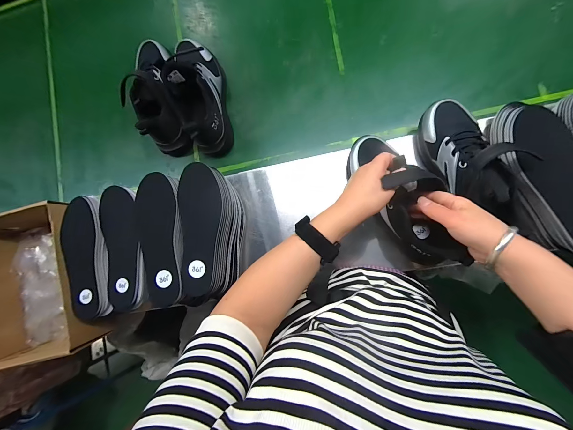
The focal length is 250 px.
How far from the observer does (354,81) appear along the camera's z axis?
493 mm

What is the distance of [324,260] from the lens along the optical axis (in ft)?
1.04

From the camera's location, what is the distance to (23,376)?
786 millimetres

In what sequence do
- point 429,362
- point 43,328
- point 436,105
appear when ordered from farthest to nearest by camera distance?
1. point 43,328
2. point 436,105
3. point 429,362

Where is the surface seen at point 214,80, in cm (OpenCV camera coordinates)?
(-14.3, -26.9, 49.9)

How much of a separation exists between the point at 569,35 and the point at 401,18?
0.28 meters

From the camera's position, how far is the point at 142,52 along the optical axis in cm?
49.6

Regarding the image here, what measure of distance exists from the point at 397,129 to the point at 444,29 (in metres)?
0.20

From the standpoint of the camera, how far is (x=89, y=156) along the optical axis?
551 millimetres

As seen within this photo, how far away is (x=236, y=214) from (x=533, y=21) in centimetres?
63.2

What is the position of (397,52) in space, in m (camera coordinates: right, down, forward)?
(0.214, -0.314, 0.481)

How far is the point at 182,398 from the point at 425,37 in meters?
0.65

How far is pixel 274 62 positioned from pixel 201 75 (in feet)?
0.52

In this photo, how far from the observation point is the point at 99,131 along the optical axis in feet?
1.83

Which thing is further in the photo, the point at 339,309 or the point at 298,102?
the point at 298,102

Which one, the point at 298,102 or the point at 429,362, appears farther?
the point at 298,102

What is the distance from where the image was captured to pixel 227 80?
531 mm

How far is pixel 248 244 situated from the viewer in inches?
19.59

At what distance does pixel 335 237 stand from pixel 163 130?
0.38 m

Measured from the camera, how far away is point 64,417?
1.07 m

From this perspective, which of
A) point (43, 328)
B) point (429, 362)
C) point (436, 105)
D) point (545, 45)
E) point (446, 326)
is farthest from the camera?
point (43, 328)

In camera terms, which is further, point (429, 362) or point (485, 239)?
point (485, 239)

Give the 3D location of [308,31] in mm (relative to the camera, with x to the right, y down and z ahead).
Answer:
(46, -376, 510)
